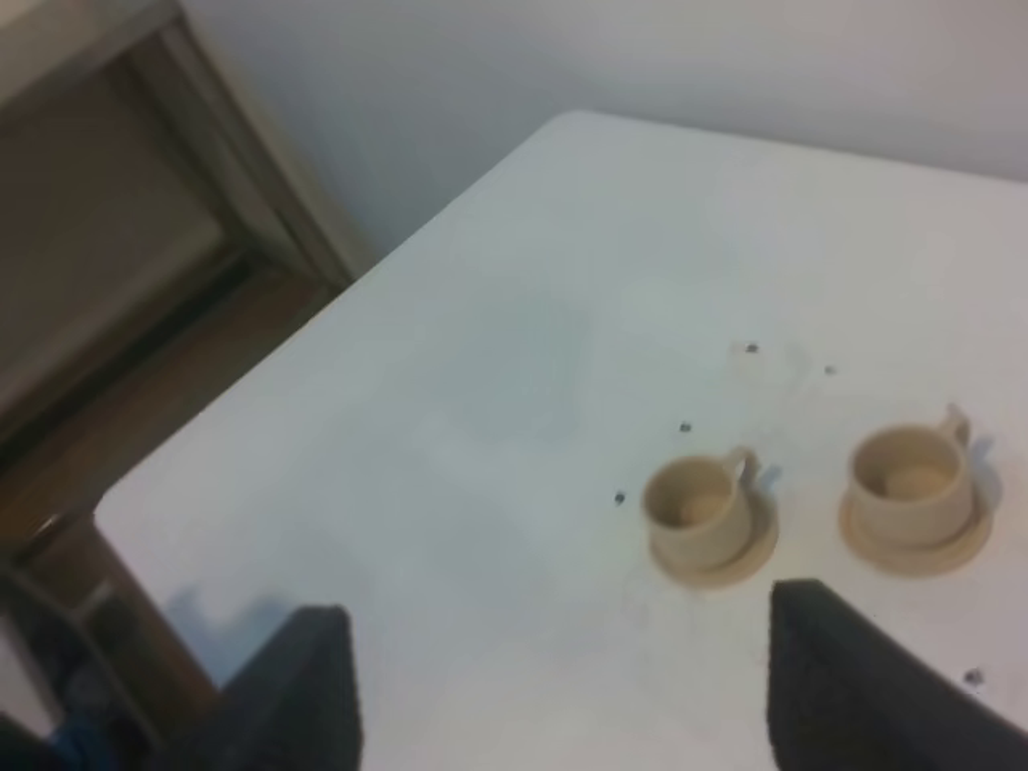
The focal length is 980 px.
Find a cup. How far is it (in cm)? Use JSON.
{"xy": [697, 513], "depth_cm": 55.5}
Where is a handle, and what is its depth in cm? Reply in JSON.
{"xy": [741, 456], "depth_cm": 54.9}
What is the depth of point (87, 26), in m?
1.71
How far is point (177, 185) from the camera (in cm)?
233.0
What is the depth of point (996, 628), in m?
0.47
